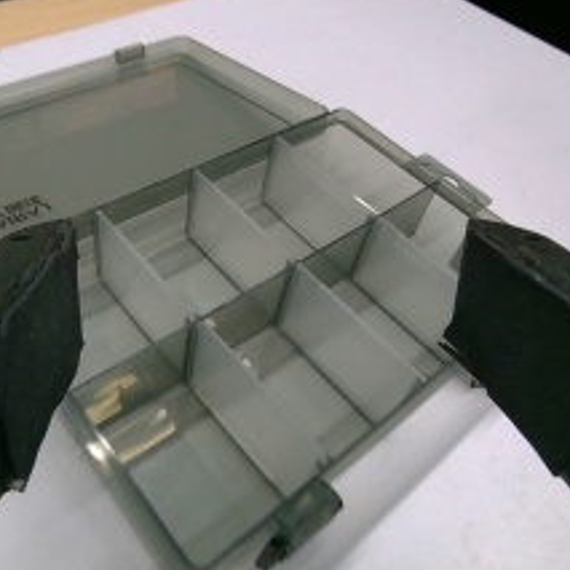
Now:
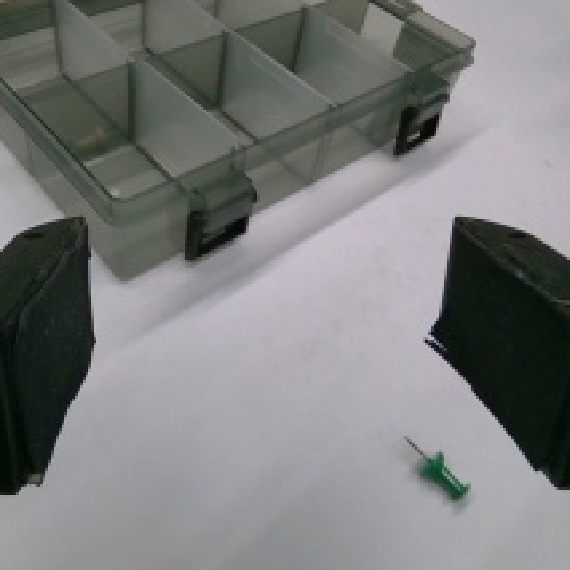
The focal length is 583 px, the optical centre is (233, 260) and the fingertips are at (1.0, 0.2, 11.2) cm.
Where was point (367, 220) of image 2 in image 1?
[451, 483]
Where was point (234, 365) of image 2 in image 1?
out of view
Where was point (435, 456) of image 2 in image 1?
out of view
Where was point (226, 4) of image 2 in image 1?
[280, 206]
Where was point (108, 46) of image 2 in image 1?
[161, 289]
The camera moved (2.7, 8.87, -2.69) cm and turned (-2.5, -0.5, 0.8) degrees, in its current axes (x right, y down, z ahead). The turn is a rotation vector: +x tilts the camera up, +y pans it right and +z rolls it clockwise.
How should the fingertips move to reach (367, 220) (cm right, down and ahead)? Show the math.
In image 1: (451, 483)
Lens distortion: small
With the camera's turn undone = (451, 483) rotated by (2.5, 0.5, -0.8) degrees = (456, 452)
Shift in y = 452 − 220 = 232 px
Pixels from centre = 452 − 260 = 192 px
Depth = (focal length × move down − pixels from centre × move ahead) / shift = (583 × 8.87 − 192 × (-2.69)) / 232 = (5171.21 − (-516.48)) / 232 = 5687.69 / 232 = 24.5 cm
Right of the camera = (x − centre x) × depth / focal length = (367 − 233) × 24.5 / 583 = 5.6 cm
Down from the camera = (y − centre y) × depth / focal length = (220 − 260) × 24.5 / 583 = -1.7 cm
Offset = (right, down, depth) − fingertips = (5.6, -1.7, 24.5) − (1.0, 0.2, 11.2) = (4.6, -1.9, 13.3) cm
Would the fingertips close on that exact spot? no
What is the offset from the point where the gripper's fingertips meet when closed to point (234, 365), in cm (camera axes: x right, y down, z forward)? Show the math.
In image 1: out of view, so can't triangulate
Depth ≈ 19.2 cm
Right of the camera = (x − centre x) × depth / focal length = (234 − 233) × 19.2 / 583 = 0.0 cm
Down from the camera = (y − centre y) × depth / focal length = (365 − 260) × 19.2 / 583 = 3.5 cm
Offset = (right, down, depth) − fingertips = (0.0, 3.5, 19.2) − (1.0, 0.2, 11.2) = (-1.0, 3.3, 8.0) cm
Would the fingertips close on that exact spot? no
